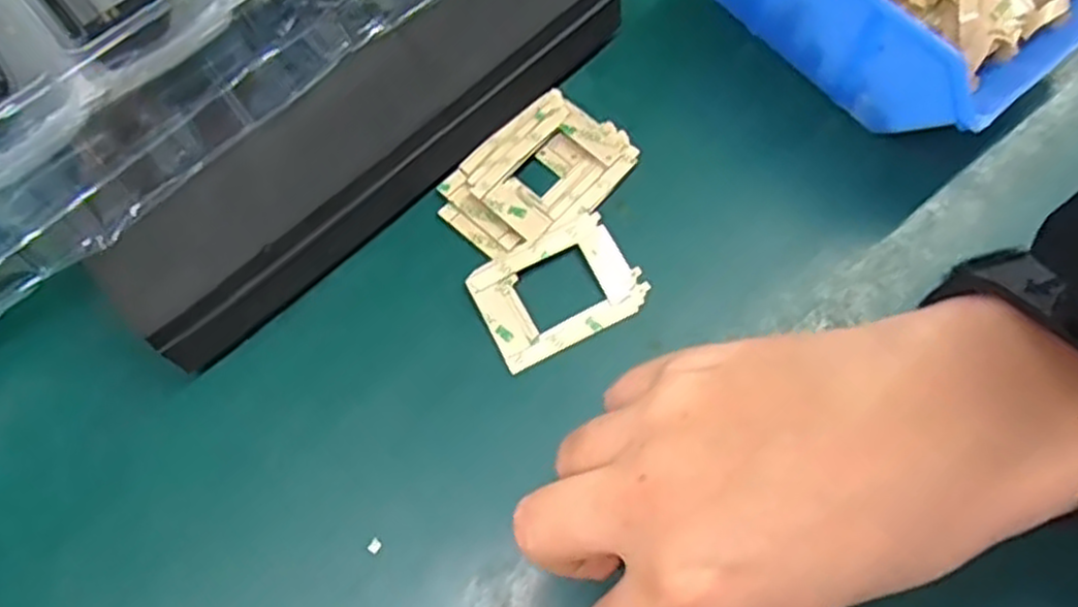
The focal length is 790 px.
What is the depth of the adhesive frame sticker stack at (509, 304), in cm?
29.2
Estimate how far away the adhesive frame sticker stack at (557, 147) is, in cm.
30.9
